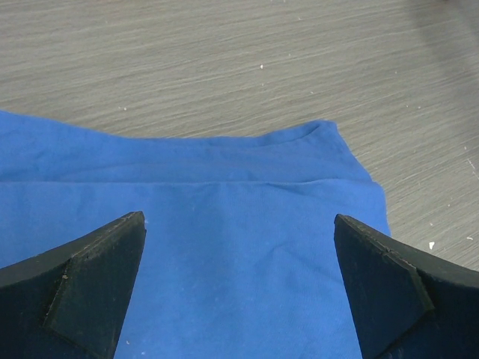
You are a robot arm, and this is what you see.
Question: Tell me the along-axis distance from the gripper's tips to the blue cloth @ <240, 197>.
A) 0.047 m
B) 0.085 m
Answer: B)

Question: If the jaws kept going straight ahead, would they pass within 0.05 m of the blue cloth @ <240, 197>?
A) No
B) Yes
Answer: A)

